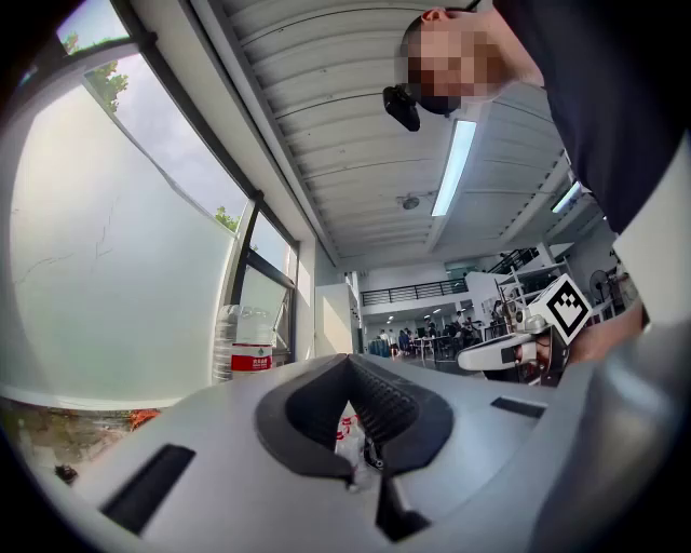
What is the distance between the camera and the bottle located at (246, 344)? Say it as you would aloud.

fifty-two centimetres

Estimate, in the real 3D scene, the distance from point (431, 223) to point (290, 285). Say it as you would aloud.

two hundred thirty-seven centimetres

